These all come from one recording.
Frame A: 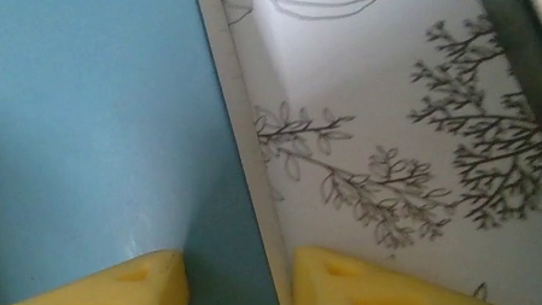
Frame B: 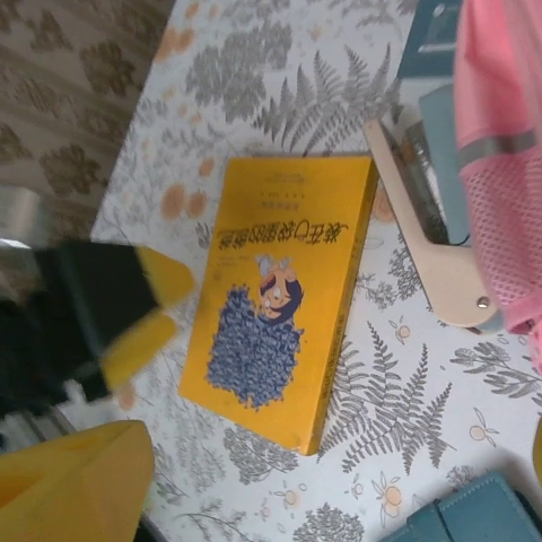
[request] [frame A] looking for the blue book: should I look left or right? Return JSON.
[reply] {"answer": "left"}
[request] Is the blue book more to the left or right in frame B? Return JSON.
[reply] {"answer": "right"}
